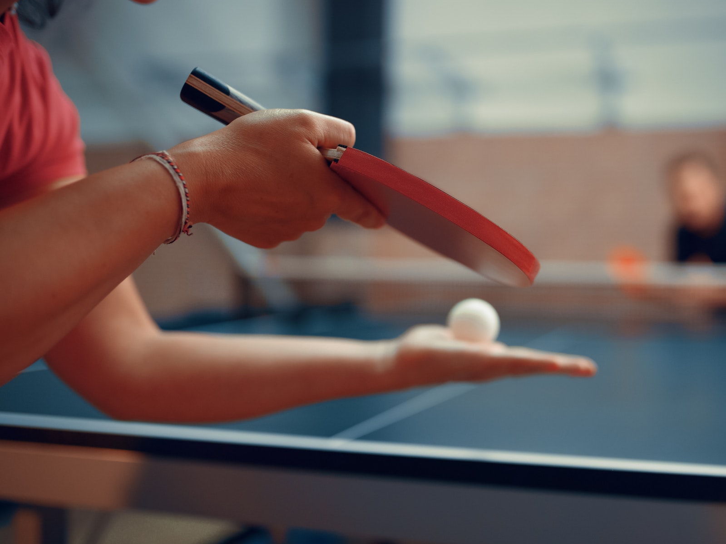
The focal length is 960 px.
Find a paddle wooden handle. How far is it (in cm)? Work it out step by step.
Position in the image: (227, 102)
Opposite edges: (183, 84), (341, 155)
Apparent size = √((341 - 183)² + (155 - 84)²) = 173 px
True size ≈ 10.0 cm
Depth = focal length · true size / apparent size = 960 · 10.0 / 173 = 55.5 cm
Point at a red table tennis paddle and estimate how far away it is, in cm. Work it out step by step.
Position in the image: (397, 196)
Opposite edges: (188, 79), (534, 275)
Apparent size = √((534 - 188)² + (275 - 79)²) = 398 px
True size ≈ 23.2 cm
Depth = focal length · true size / apparent size = 960 · 23.2 / 398 = 56.0 cm
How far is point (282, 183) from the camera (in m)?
0.526
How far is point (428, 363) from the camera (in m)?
0.690
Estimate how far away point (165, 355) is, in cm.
69.6
